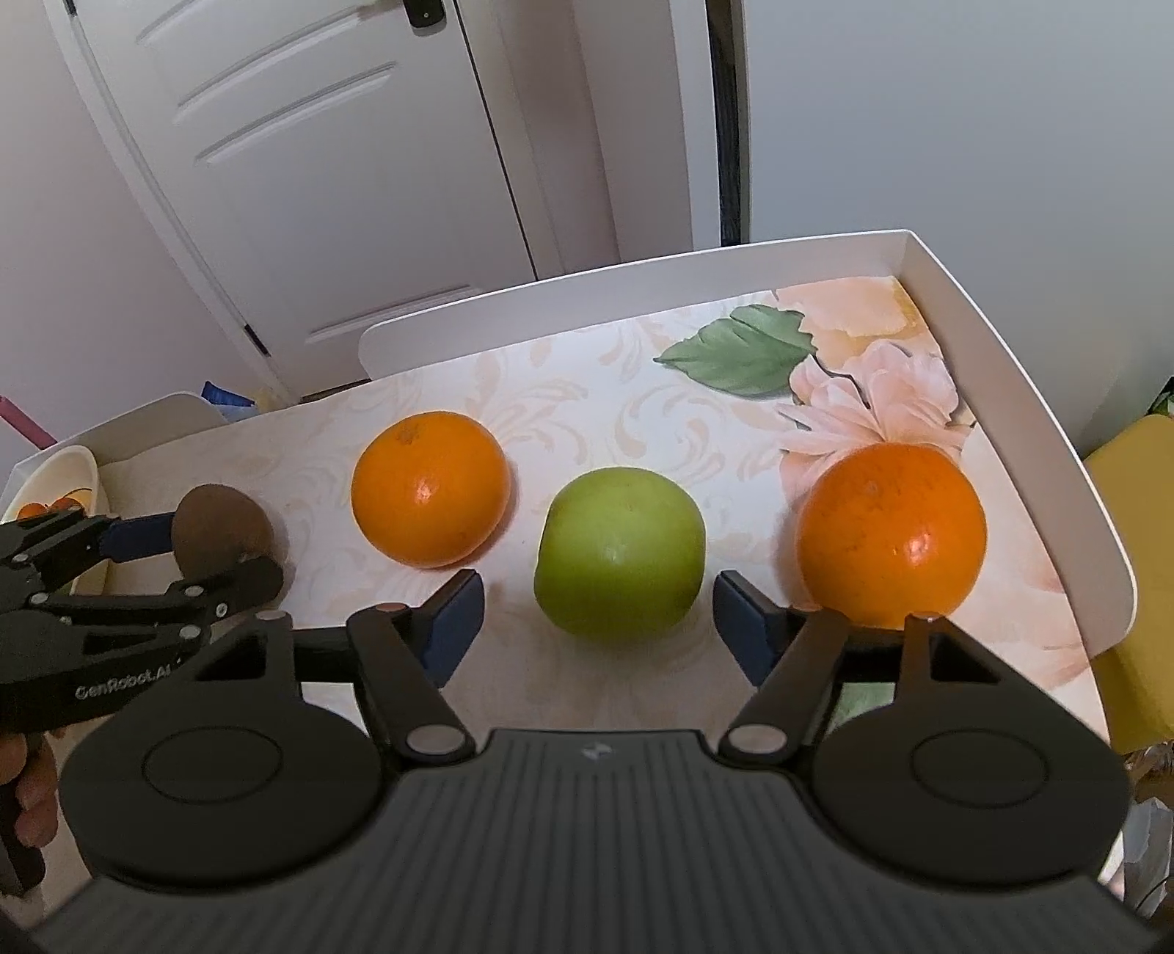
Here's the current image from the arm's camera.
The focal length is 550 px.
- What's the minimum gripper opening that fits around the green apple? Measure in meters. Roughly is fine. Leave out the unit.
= 0.05
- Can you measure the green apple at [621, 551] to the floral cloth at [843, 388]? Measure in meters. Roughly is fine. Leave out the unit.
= 0.14
